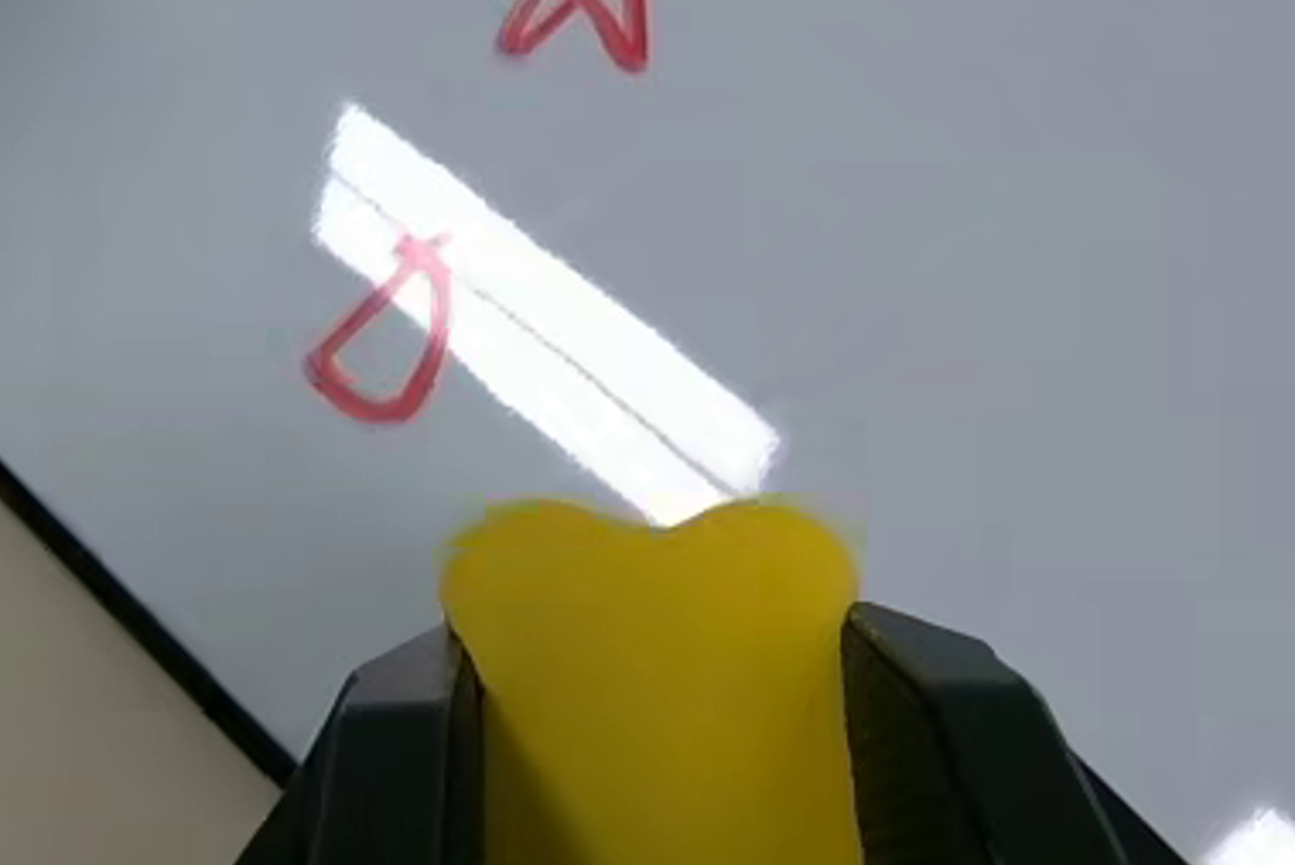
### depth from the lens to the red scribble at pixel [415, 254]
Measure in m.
It's about 0.164 m away.

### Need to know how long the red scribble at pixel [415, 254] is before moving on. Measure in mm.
around 21 mm

